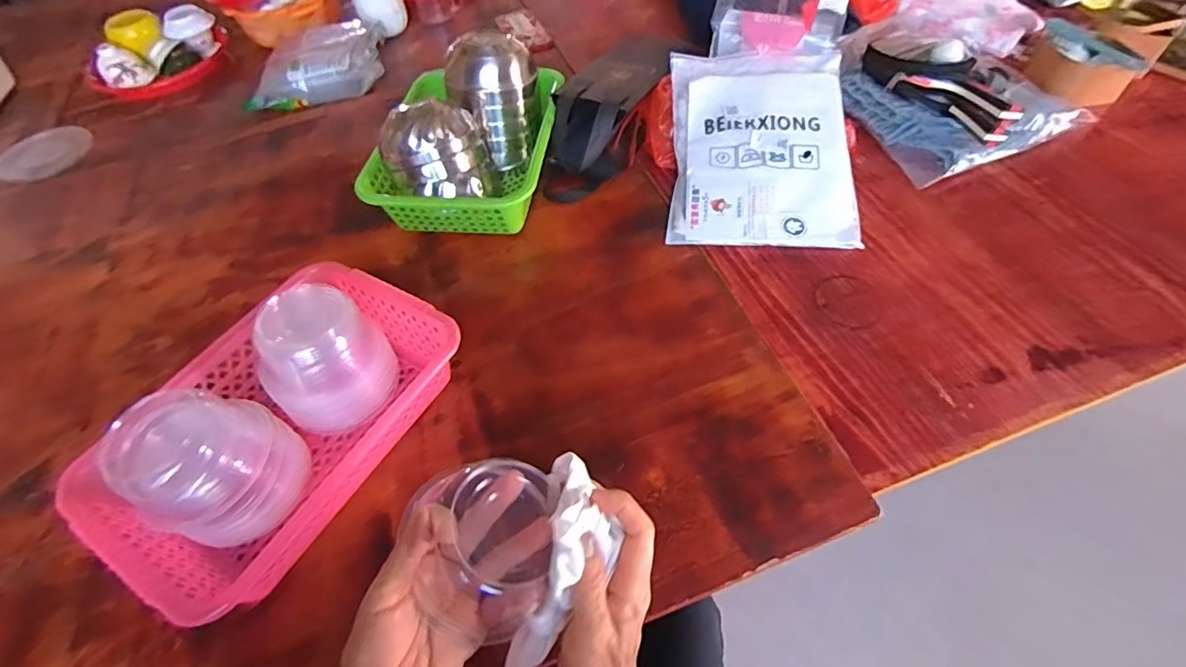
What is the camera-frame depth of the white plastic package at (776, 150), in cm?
71.1
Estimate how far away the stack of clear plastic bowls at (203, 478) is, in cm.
47.6
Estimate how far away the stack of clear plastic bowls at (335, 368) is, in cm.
53.6
